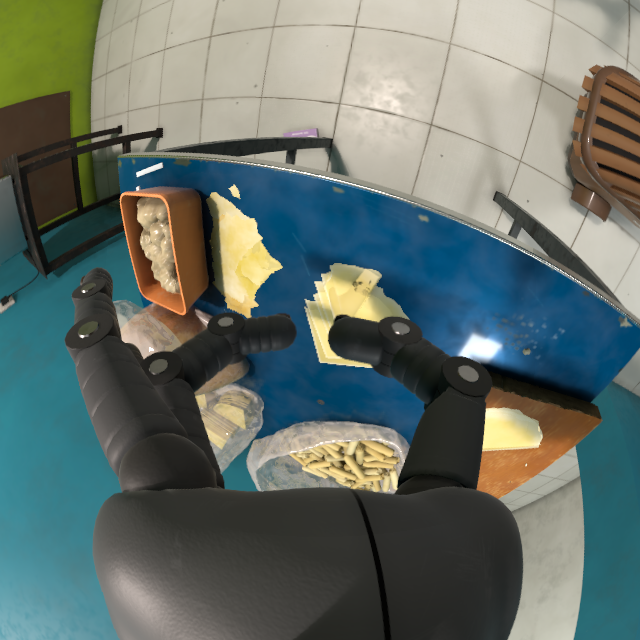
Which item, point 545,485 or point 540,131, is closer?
point 540,131

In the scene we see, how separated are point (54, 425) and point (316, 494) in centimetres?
74.3

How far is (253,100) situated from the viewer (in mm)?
772

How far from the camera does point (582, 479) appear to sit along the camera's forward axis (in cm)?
65.0

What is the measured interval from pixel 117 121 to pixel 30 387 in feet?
4.84

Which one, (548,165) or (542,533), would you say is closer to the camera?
(548,165)

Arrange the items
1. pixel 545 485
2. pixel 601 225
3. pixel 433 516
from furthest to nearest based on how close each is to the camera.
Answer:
pixel 545 485, pixel 601 225, pixel 433 516

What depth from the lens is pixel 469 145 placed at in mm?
635

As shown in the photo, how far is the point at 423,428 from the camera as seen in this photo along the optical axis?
76 millimetres

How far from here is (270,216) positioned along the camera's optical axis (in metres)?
0.22

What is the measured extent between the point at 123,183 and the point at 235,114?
0.84 metres

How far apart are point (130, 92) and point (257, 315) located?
1.61 meters

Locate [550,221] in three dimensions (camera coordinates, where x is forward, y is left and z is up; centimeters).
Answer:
(64.1, -75.4, 32.2)

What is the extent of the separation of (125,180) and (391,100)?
30.82 inches

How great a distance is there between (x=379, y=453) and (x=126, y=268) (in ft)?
3.49

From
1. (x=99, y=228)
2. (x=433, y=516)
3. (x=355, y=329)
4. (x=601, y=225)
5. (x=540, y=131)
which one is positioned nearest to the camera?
(x=433, y=516)

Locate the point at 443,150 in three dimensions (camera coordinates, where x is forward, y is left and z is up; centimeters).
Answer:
(67.9, -37.9, 52.1)

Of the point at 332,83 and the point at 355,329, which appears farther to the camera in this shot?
the point at 332,83

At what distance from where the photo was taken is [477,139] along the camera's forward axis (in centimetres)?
61.3

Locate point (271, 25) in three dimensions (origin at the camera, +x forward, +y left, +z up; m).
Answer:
(0.562, 0.171, 1.040)

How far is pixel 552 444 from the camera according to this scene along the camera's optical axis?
0.710 ft

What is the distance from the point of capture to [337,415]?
1.156 ft

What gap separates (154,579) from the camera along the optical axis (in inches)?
0.71
